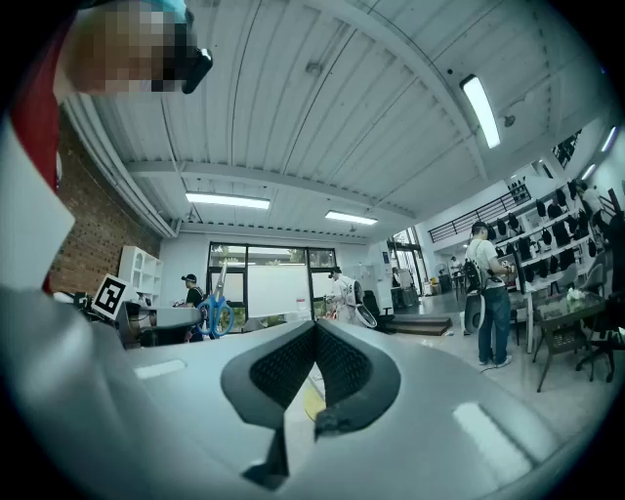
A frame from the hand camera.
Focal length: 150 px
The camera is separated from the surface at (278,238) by 3.84 m.
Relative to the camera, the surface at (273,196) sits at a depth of 2.35 m.
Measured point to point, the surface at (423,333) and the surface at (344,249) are 2.96 m apart.
